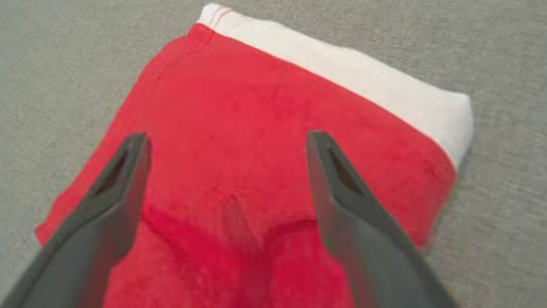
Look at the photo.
From the look of it, the point at (90, 84) is 0.264 meters from the camera.
The camera's distance to the point at (509, 88) is greater than its distance to the point at (166, 234) by 0.023 meters.
Behind the point at (233, 159), at a greater camera distance, sits the point at (386, 21), by 0.052 meters.
The camera is separated from the point at (542, 67) by 0.174 meters.
The distance between the lens and the point at (187, 90) is 0.174 meters.
The Euclidean distance from the point at (90, 84) to the point at (187, 90) measures 0.130 meters.
